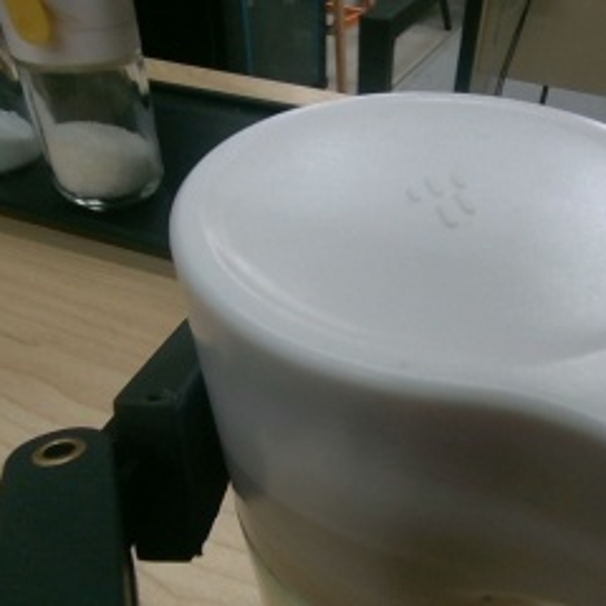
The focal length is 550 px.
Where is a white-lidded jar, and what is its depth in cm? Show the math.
Location: (71, 36)
Endpoints: (31, 109), (148, 87)
Size in pixels = sqrt((148 - 31)^2 + (109 - 87)^2) = 119 px
True size ≈ 5.7 cm
Depth = focal length * true size / size in pixels = 550 * 5.7 / 119 = 26.3 cm
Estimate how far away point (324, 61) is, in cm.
198.0
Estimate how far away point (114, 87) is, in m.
0.269
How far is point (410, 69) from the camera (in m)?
2.453
